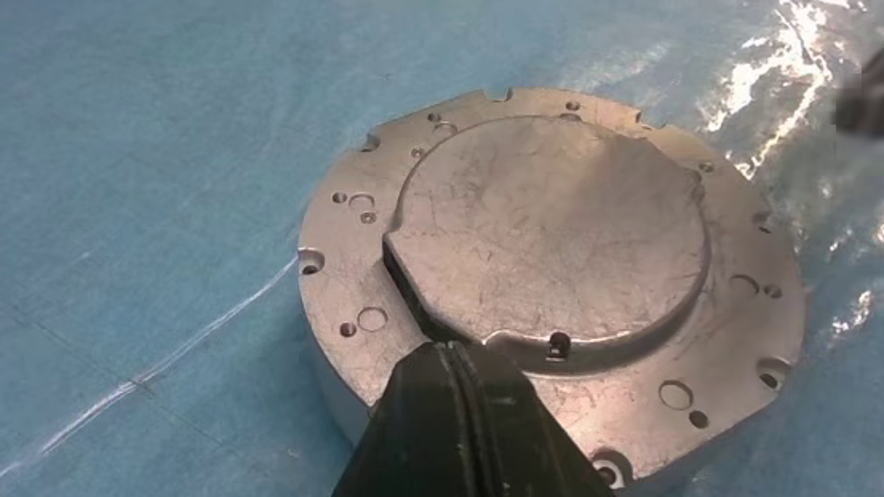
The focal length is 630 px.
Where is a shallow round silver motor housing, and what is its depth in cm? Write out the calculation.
Location: (552, 230)
Endpoints: (303, 229), (800, 344)
Size in pixels = √((800 − 303)² + (344 − 229)²) = 510 px
True size ≈ 9.4 cm
Depth = focal length × true size / size in pixels = 630 × 9.4 / 510 = 11.6 cm
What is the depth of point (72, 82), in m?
0.224
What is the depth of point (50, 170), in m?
0.193
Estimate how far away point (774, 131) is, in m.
0.201
